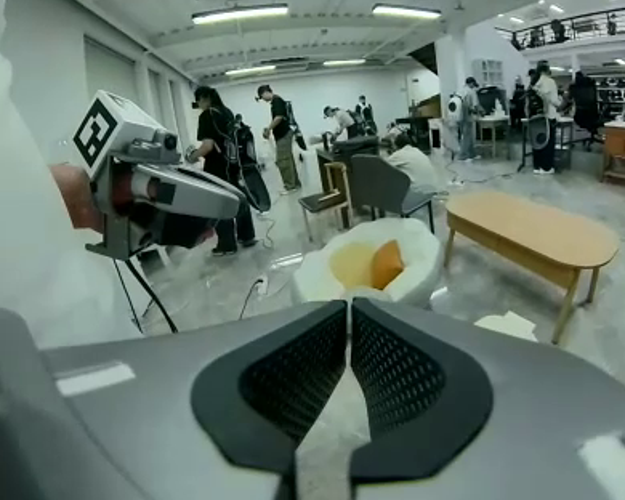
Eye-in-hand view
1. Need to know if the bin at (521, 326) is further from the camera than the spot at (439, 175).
no
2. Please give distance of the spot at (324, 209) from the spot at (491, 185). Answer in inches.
87.7 inches
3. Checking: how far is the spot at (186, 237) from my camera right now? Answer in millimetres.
260 millimetres
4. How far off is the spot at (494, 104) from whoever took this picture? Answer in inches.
116.3 inches
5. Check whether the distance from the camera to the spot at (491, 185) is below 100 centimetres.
no
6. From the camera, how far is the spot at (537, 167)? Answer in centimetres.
238.0 centimetres
